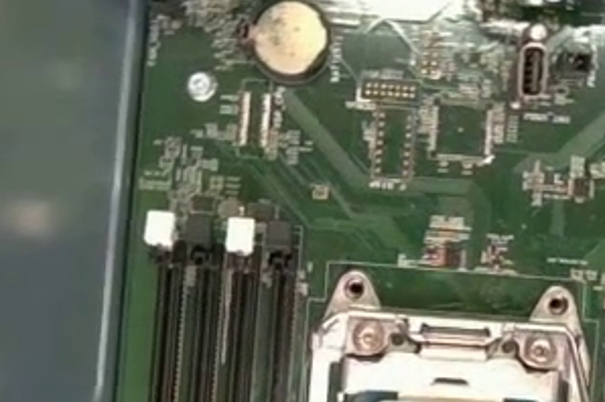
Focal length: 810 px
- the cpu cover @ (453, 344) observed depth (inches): 8.5
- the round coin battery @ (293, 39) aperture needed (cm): 2.3
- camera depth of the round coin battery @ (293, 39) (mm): 217
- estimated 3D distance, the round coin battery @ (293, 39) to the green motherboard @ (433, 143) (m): 0.047
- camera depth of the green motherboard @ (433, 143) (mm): 223
